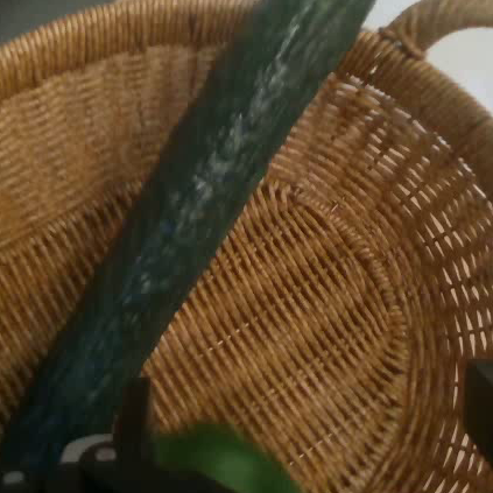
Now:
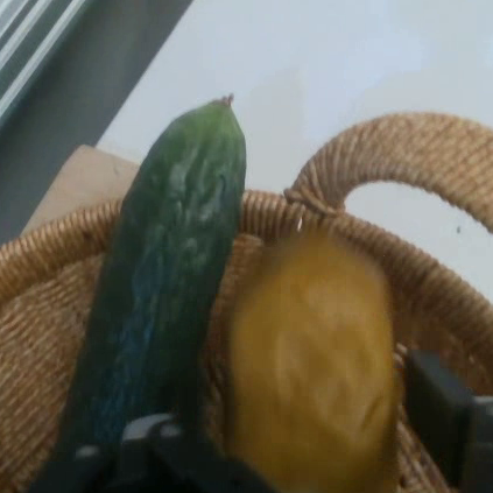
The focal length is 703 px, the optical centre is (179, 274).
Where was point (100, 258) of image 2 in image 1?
[187, 51]
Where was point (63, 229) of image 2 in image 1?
[175, 4]
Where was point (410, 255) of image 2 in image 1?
[472, 108]
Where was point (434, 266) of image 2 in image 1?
[489, 120]
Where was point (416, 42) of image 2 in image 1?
out of view
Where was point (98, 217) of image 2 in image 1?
[209, 3]
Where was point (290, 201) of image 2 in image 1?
[383, 37]
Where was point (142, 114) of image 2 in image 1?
out of view
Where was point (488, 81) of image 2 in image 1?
out of view
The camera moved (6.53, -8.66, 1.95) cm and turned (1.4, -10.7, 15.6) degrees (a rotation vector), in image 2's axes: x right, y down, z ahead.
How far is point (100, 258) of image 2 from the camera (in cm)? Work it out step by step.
Same point in image 1: (187, 51)
Lens distortion: small
Corrected for the turn = (187, 51) rotated by (-1.4, 10.7, -15.6) degrees = (259, 55)
Shift in y = 55 - 258 = -203 px
Pixels from centre = 55 - 274 = -219 px
Depth = (focal length * move down - pixels from centre * move ahead) / shift = (703 * (-8.66) - (-219) * 1.95) / (-203) = (-6087.98 - (-427.05)) / (-203) = -5660.93 / (-203) = 27.9 cm
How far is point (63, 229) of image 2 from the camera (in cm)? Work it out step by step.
Same point in image 1: (175, 4)
Lens distortion: small
Corrected for the turn = (175, 4) rotated by (-1.4, 10.7, -15.6) degrees = (235, 15)
Shift in y = 15 - 229 = -214 px
Pixels from centre = 15 - 274 = -259 px
Depth = (focal length * move down - pixels from centre * move ahead) / shift = (703 * (-8.66) - (-259) * 1.95) / (-214) = (-6087.98 - (-505.05)) / (-214) = -5582.93 / (-214) = 26.1 cm
